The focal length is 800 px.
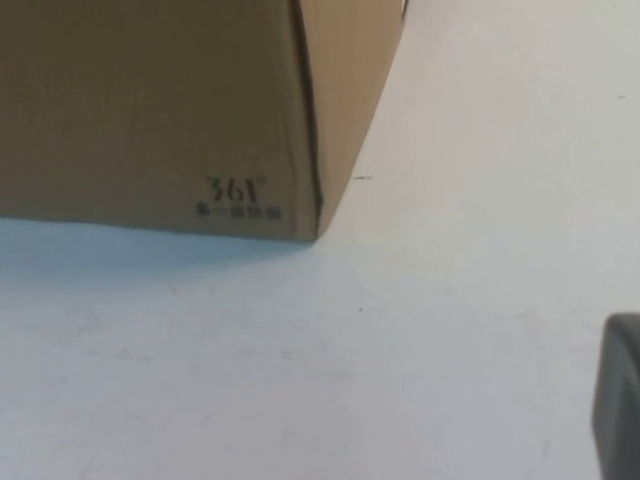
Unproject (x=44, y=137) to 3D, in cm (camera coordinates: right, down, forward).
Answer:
(-11.7, -4.4, 34.6)

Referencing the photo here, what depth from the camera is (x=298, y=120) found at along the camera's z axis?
1.007 feet

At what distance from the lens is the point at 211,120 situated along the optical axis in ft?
1.038

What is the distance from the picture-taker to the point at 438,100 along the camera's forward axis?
0.422 m

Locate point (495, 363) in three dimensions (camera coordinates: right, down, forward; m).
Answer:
(0.062, 0.044, 0.283)

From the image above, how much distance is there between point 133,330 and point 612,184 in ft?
0.703

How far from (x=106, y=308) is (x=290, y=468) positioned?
108mm

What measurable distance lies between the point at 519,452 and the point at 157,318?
0.477 ft

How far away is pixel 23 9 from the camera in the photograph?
1.001 ft

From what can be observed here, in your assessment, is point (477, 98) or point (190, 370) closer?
point (190, 370)

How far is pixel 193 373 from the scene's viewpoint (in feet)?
0.966

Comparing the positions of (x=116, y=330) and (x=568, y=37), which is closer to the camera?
(x=116, y=330)

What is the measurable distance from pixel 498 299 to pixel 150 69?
0.160 metres

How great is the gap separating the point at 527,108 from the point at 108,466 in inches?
10.49

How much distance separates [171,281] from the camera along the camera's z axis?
331mm

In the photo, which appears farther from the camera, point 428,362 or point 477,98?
point 477,98

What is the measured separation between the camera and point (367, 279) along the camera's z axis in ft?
1.054

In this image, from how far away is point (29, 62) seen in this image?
321 mm

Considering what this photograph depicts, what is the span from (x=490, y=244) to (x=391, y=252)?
1.63 inches

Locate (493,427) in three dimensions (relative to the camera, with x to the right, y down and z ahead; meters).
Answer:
(0.057, 0.062, 0.264)

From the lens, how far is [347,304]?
31.2cm
